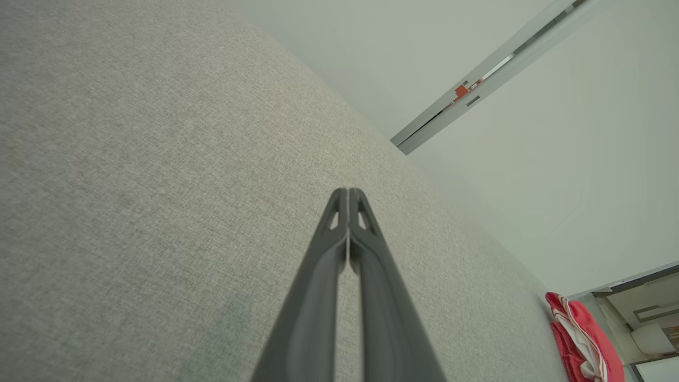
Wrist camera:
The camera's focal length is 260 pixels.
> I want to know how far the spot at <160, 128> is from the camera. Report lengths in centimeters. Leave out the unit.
17.8
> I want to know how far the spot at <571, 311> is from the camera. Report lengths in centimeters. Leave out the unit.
45.9
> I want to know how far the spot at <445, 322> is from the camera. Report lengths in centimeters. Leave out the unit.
25.9
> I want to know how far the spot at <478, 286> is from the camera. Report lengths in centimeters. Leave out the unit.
34.3
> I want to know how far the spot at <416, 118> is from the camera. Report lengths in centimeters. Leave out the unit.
72.1
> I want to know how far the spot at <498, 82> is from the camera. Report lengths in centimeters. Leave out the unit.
62.9
